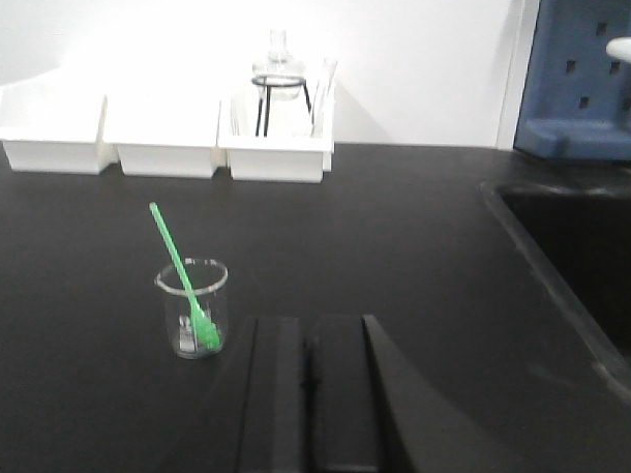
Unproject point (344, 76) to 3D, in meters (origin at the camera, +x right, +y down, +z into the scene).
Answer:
(0.050, -0.272, 0.859)

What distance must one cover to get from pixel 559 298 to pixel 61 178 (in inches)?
25.15

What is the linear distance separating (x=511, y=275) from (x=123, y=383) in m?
0.36

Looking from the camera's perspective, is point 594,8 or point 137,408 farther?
point 594,8

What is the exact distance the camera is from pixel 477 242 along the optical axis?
0.57 meters

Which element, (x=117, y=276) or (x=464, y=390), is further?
(x=117, y=276)

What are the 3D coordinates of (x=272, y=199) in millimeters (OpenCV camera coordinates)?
(-56, -49, 664)

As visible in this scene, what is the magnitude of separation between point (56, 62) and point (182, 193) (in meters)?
0.41

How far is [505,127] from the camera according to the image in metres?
0.88

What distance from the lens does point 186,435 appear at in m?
0.08

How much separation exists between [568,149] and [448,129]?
0.638 feet

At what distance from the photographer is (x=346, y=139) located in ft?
2.98

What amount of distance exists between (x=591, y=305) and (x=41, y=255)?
2.424 feet

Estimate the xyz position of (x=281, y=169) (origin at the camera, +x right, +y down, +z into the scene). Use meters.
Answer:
(-0.047, -0.095, 0.713)

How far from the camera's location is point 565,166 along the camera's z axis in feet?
2.64

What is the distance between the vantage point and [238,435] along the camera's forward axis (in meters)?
0.08

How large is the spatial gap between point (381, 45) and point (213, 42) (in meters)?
0.28

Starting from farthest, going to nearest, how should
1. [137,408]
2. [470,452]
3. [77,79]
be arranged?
[77,79]
[137,408]
[470,452]

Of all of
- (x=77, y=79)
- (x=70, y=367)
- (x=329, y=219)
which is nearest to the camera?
(x=70, y=367)

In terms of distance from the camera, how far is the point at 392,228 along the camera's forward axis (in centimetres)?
59.6

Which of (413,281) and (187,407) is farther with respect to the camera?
(413,281)

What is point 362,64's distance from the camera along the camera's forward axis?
0.85 m

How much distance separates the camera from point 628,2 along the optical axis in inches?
30.28
